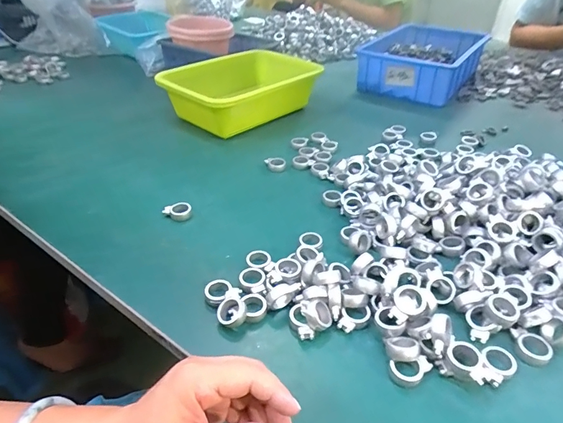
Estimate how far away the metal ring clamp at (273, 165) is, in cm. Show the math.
Edge pixels: (264, 162), (286, 162)
True size ≈ 3.2 cm
Size in pixels = 286 - 264 = 22 px
Focal length ≈ 390 px
Distance = focal length * true size / size in pixels = 390 * 3.2 / 22 = 56.7 cm
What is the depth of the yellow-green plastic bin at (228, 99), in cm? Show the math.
Edge pixels: (173, 108), (324, 70)
True size ≈ 28.0 cm
Size in pixels = sqrt((324 - 173)^2 + (108 - 70)^2) = 156 px
Distance = focal length * true size / size in pixels = 390 * 28.0 / 156 = 70.0 cm
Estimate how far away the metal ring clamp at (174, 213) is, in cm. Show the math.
Edge pixels: (161, 211), (191, 211)
True size ≈ 3.6 cm
Size in pixels = 191 - 161 = 30 px
Distance = focal length * true size / size in pixels = 390 * 3.6 / 30 = 46.8 cm
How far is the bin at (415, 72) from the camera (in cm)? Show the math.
Edge pixels: (356, 53), (476, 69)
True size ≈ 27.4 cm
Size in pixels = sqrt((476 - 356)^2 + (69 - 53)^2) = 121 px
Distance = focal length * true size / size in pixels = 390 * 27.4 / 121 = 88.3 cm
